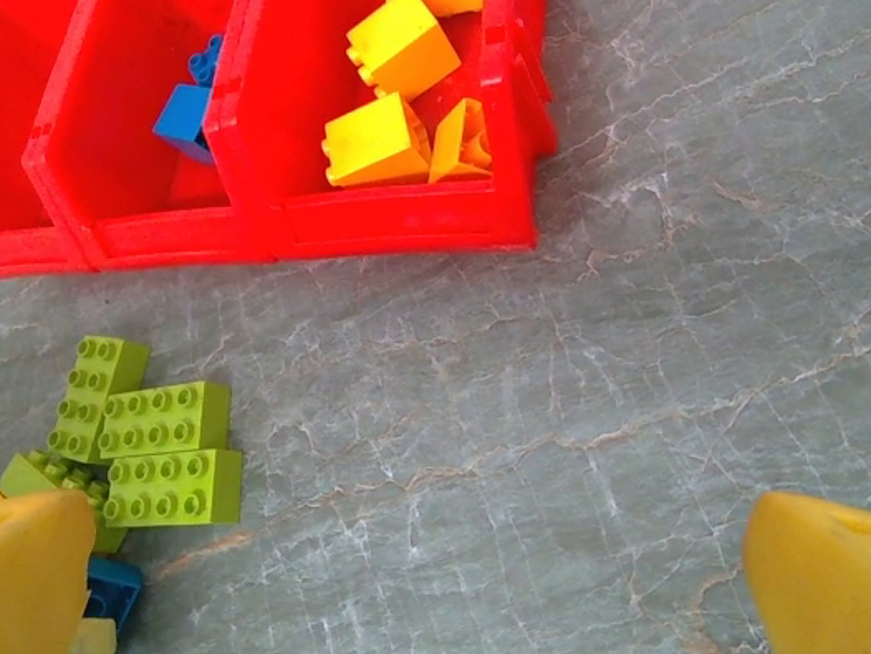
[INFO] fingertip-to-tray at (380, 219) lateral offset: 16 millimeters left
[INFO] the tray at (380, 219) forward offset from the fingertips along the gripper's pointing direction: 177 millimeters
